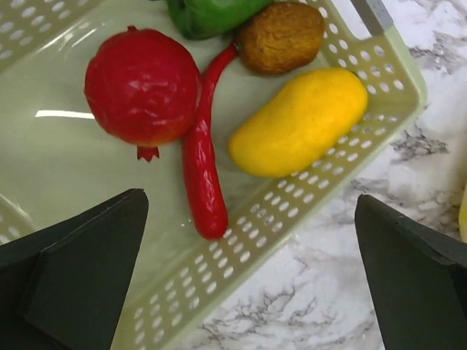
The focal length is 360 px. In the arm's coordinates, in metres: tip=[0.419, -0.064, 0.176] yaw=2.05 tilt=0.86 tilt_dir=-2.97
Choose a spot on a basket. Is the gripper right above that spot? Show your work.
Basket: pixel (44, 164)
Where the gripper would land: (200, 174)
Gap right in the image ~ -0.107 m
Gap up in the image ~ 0.008 m
Image right, in the arm's axes = (cos(yaw), sin(yaw)) = (cos(2.05), sin(2.05)) = (-0.461, 0.887)
Image up, in the arm's axes = (-sin(yaw), cos(yaw)) = (-0.887, -0.461)
Move = gap right * image right + gap up * image up = -0.107 * (-0.461, 0.887) + 0.008 * (-0.887, -0.461) = (0.042, -0.099) m
Target = tip + move = (0.419, -0.064) + (0.042, -0.099) = (0.461, -0.163) m
Length of the move = sqrt(0.042**2 + (-0.099)**2) = 0.108 m
Lined up (within 0.02 m)? 0.108 >= 0.02, so no
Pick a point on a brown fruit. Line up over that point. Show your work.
Brown fruit: pixel (280, 40)
Where the gripper would land: (200, 174)
Gap right in the image ~ 0.056 m
Gap up in the image ~ 0.097 m
Image right, in the arm's axes = (cos(yaw), sin(yaw)) = (cos(2.05), sin(2.05)) = (-0.461, 0.887)
Image up, in the arm's axes = (-sin(yaw), cos(yaw)) = (-0.887, -0.461)
Move = gap right * image right + gap up * image up = 0.056 * (-0.461, 0.887) + 0.097 * (-0.887, -0.461) = (-0.112, 0.005) m
Target = tip + move = (0.419, -0.064) + (-0.112, 0.005) = (0.307, -0.059) m
Length of the move = sqrt((-0.112)**2 + 0.005**2) = 0.112 m
Lined up already (within 0.02 m)? 0.112 >= 0.02, so no
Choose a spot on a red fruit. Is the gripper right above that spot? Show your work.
Red fruit: pixel (143, 77)
Where the gripper would land: (200, 174)
Gap right in the image ~ -0.038 m
Gap up in the image ~ 0.063 m
Image right, in the arm's axes = (cos(yaw), sin(yaw)) = (cos(2.05), sin(2.05)) = (-0.461, 0.887)
Image up, in the arm's axes = (-sin(yaw), cos(yaw)) = (-0.887, -0.461)
Move = gap right * image right + gap up * image up = -0.038 * (-0.461, 0.887) + 0.063 * (-0.887, -0.461) = (-0.038, -0.063) m
Target = tip + move = (0.419, -0.064) + (-0.038, -0.063) = (0.381, -0.127) m
Length of the move = sqrt((-0.038)**2 + (-0.063)**2) = 0.074 m
Lined up (within 0.02 m)? 0.074 >= 0.02, so no
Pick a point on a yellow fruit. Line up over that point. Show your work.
Yellow fruit: pixel (318, 106)
Where the gripper would land: (200, 174)
Gap right in the image ~ 0.083 m
Gap up in the image ~ 0.049 m
Image right, in the arm's axes = (cos(yaw), sin(yaw)) = (cos(2.05), sin(2.05)) = (-0.461, 0.887)
Image up, in the arm's axes = (-sin(yaw), cos(yaw)) = (-0.887, -0.461)
Move = gap right * image right + gap up * image up = 0.083 * (-0.461, 0.887) + 0.049 * (-0.887, -0.461) = (-0.082, 0.051) m
Target = tip + move = (0.419, -0.064) + (-0.082, 0.051) = (0.337, -0.013) m
Length of the move = sqrt((-0.082)**2 + 0.051**2) = 0.097 m
Lined up already (within 0.02 m)? 0.097 >= 0.02, so no
